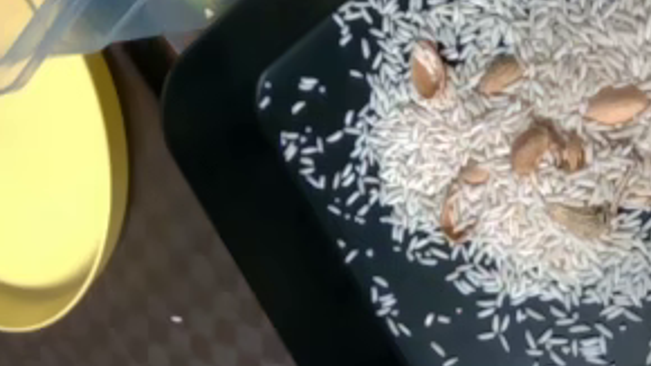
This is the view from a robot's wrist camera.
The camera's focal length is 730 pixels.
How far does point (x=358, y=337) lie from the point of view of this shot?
The distance between the lens and point (x=358, y=337) is 26.3 centimetres.

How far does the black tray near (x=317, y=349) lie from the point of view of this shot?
The distance between the lens and the black tray near (x=317, y=349) is 25.2 centimetres.

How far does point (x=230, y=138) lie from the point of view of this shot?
The distance between the lens and point (x=230, y=138) is 26.4 centimetres.

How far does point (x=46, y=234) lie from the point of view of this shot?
The distance between the lens and point (x=46, y=234) is 35.1 centimetres.

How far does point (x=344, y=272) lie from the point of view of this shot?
The distance between the lens and point (x=344, y=272) is 26.9 centimetres.

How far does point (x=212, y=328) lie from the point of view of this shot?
The distance between the lens and point (x=212, y=328) is 31.1 centimetres.

